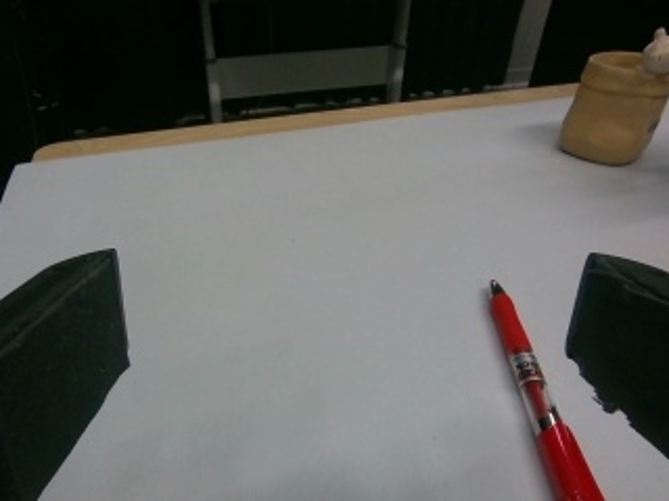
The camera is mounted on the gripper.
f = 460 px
**What is the distance between the camera and the pen at column 534, row 401?
1: 40.9cm
2: 19.8cm**
2

**Determine the additional camera distance of pixel column 36, row 55 over pixel column 157, row 207.
1: 37.6cm
2: 119.1cm
3: 66.9cm
4: 21.1cm**
2

**Pixel column 264, row 145 and pixel column 157, row 63: which one is nearer to the camera?
1: pixel column 157, row 63
2: pixel column 264, row 145**
2

**How far off is the pen at column 534, row 401 from the cup at column 615, row 103?
1: 57.6cm
2: 31.0cm**
2

